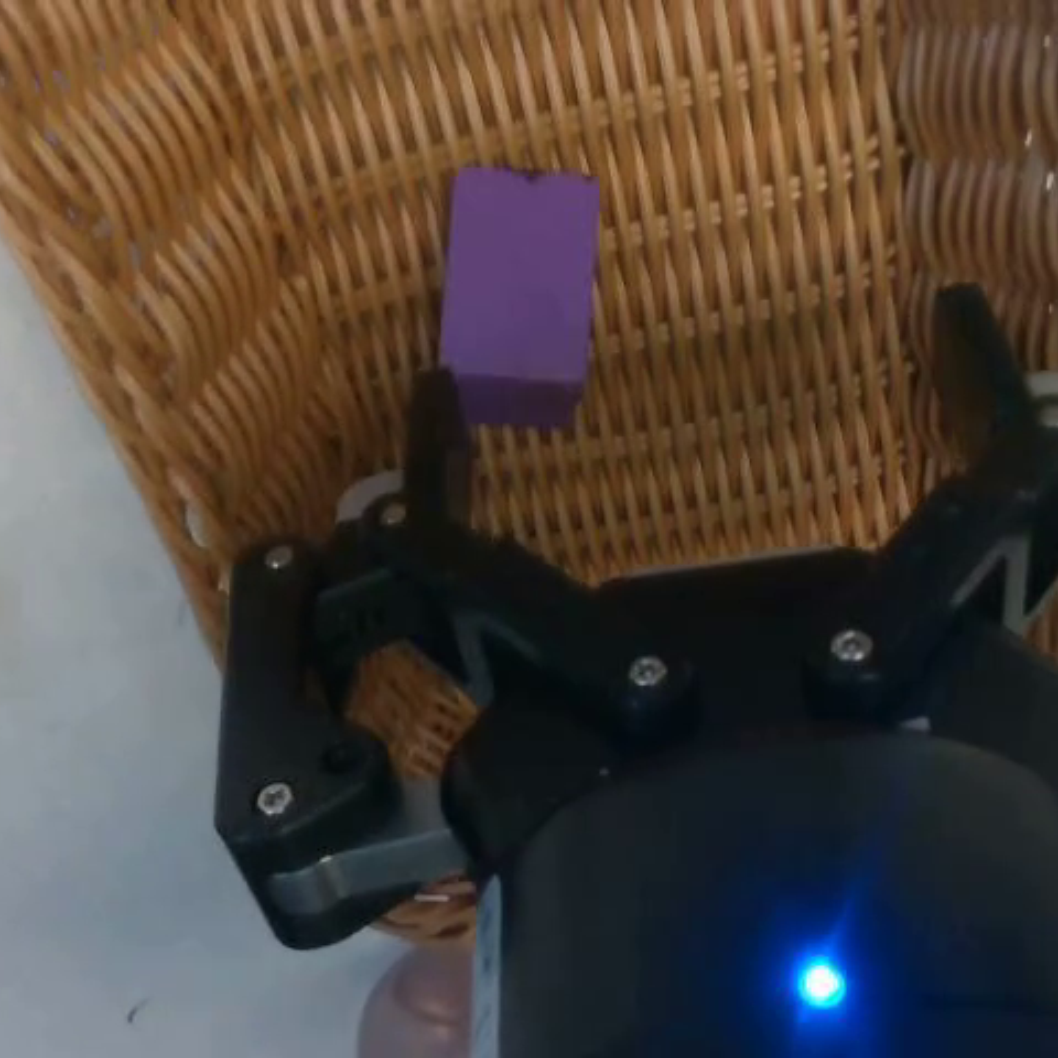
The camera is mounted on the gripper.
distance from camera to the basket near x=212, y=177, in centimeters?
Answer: about 25.6 centimeters
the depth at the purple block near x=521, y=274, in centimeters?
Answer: about 26.7 centimeters
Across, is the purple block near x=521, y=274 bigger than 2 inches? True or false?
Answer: false
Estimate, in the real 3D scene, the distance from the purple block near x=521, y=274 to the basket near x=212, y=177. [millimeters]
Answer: about 62 millimeters
